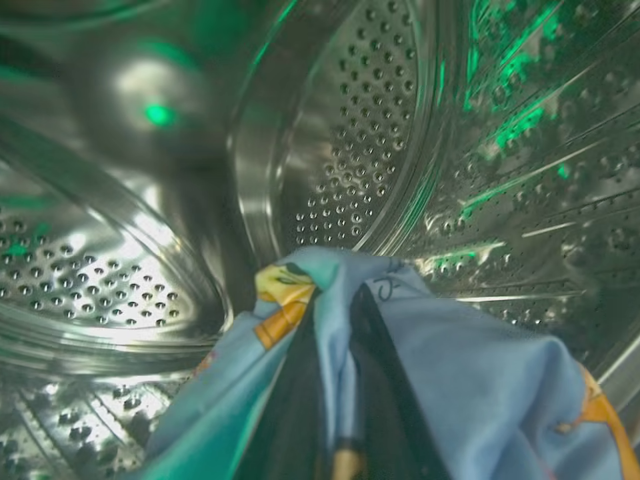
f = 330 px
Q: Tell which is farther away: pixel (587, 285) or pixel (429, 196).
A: Farther: pixel (429, 196)
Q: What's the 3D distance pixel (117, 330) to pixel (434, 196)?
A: Somewhere around 13.4 in.
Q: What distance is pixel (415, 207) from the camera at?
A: 12.8 in from the camera.
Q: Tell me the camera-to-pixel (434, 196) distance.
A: 12.3 in.
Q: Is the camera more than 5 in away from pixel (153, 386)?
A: Yes
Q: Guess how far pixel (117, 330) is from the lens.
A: I'd estimate 13.4 in.
